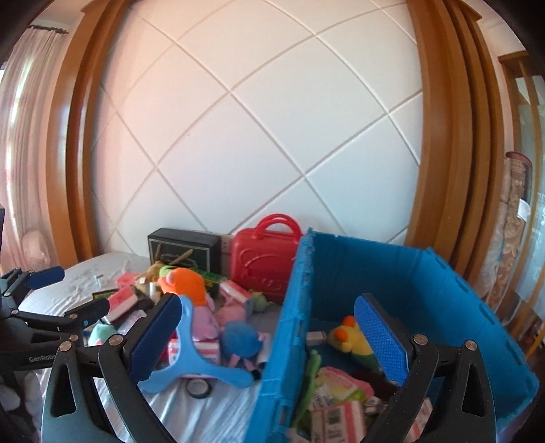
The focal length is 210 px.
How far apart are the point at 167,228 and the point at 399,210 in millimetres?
932

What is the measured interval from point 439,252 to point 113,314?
1.073 m

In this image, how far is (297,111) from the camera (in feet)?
2.133

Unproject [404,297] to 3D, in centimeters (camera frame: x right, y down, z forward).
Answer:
(43.2, 21.2, 54.8)

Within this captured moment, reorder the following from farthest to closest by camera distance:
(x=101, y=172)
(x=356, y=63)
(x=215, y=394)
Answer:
(x=101, y=172)
(x=356, y=63)
(x=215, y=394)

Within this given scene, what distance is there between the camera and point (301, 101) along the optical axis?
0.637 metres

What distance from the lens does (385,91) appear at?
22.79 inches

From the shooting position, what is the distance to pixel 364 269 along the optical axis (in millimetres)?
565

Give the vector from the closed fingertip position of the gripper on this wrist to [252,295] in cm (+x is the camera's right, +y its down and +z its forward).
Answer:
(-5.0, 15.8, 48.7)

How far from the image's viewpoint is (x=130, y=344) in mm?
62

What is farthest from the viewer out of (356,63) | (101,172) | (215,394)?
(101,172)

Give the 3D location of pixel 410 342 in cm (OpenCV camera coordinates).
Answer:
(5.9, 4.6, 6.4)

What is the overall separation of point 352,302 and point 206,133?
2.510 feet

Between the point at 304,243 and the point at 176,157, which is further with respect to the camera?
the point at 176,157

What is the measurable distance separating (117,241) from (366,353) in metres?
1.158

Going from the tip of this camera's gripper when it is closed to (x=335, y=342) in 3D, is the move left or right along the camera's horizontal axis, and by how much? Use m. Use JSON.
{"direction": "right", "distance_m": 0.173}

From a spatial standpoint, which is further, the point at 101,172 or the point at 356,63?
the point at 101,172

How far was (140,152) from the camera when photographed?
0.743 metres

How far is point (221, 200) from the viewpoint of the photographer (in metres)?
0.776

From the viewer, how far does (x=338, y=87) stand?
1.974 ft

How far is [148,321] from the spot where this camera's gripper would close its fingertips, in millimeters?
75

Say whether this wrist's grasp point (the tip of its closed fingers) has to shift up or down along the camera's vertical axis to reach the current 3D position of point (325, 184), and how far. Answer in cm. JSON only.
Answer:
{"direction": "up", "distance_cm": 20.0}

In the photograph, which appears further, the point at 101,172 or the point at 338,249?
the point at 101,172

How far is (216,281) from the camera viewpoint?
26.69 inches

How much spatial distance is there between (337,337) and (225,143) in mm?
716

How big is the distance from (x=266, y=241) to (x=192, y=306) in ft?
1.013

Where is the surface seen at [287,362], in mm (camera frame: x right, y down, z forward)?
(17, 122, 169)
